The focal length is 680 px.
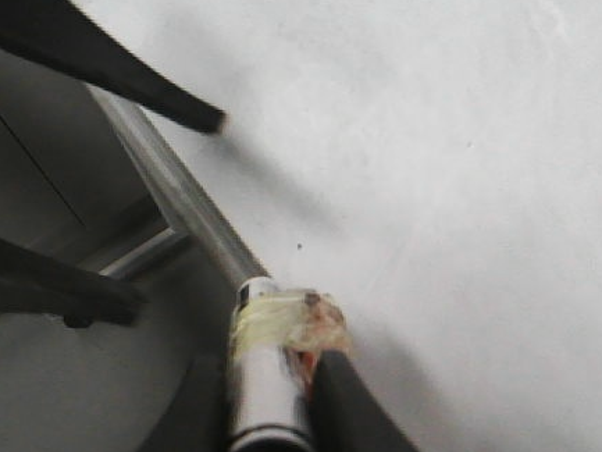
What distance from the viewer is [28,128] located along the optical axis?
108.8 centimetres

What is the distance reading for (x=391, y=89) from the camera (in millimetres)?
236

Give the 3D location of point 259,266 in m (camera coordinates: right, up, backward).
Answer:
(-0.018, -0.017, -0.288)

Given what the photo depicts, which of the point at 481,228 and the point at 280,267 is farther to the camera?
the point at 280,267

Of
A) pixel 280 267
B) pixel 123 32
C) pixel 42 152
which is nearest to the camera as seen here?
pixel 280 267

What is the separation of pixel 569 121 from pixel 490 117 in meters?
0.024

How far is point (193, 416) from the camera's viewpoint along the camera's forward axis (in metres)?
0.089

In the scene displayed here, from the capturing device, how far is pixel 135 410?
1246mm

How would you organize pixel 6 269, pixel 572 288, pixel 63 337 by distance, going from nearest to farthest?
pixel 6 269 < pixel 572 288 < pixel 63 337

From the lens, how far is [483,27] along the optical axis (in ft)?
0.694

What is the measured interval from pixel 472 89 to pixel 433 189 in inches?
1.34

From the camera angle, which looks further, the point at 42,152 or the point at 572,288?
the point at 42,152

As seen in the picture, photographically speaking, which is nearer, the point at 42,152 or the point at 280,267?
the point at 280,267

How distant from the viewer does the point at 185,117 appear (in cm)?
20.2

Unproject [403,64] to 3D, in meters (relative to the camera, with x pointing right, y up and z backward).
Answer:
(0.035, 0.054, -0.232)

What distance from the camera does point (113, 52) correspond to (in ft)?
0.616

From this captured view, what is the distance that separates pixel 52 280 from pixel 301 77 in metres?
0.131

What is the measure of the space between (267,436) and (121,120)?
0.297 m

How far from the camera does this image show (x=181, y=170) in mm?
329

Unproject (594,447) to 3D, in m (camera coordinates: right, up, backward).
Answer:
(0.082, -0.062, -0.197)

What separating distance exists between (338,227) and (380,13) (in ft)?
0.255

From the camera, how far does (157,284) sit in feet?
4.423
